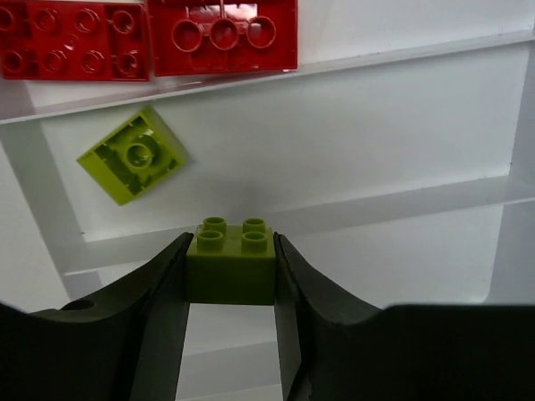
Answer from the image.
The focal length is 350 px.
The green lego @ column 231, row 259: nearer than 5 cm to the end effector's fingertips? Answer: Yes.
